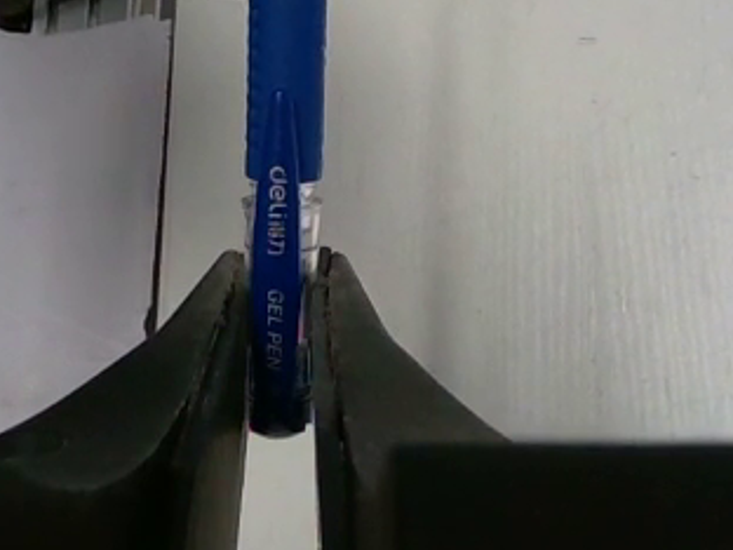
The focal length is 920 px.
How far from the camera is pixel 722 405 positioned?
32.4cm

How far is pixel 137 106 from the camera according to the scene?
1.480 feet

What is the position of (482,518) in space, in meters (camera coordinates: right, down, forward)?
(0.004, 0.008, 0.034)

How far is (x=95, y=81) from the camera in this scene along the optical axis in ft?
1.530

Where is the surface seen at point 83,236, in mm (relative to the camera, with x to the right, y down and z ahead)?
(-141, -19, 452)

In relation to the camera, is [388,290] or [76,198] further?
[76,198]

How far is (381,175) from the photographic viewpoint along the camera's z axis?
15.41 inches

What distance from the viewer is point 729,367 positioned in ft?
1.065

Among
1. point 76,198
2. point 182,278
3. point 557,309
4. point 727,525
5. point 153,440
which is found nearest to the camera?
point 727,525

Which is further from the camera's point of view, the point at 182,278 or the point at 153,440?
the point at 182,278

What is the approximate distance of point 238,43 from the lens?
1.423 feet

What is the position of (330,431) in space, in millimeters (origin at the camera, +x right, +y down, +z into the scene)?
(-3, 14, 84)

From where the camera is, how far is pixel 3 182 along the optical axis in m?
0.483

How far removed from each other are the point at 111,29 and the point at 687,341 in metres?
0.319

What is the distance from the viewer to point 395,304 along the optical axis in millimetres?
380

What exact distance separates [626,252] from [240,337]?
0.256 m

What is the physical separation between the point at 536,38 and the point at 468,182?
0.065 metres

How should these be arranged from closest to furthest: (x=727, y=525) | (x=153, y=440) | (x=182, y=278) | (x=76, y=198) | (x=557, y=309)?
(x=727, y=525)
(x=153, y=440)
(x=557, y=309)
(x=182, y=278)
(x=76, y=198)

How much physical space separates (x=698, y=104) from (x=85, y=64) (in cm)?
30.5

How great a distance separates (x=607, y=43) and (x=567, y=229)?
0.248ft

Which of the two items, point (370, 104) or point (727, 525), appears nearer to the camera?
point (727, 525)

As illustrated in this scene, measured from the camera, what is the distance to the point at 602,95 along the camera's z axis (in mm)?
356
